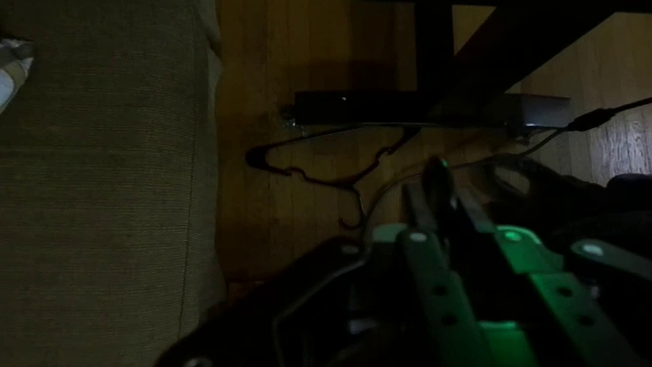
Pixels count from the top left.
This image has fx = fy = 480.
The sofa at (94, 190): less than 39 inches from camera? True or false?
true
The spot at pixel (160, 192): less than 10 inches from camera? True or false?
false
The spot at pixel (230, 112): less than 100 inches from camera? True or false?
true
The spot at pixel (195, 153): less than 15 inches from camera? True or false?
false
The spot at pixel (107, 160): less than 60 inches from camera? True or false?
true
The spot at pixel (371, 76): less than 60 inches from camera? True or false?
true
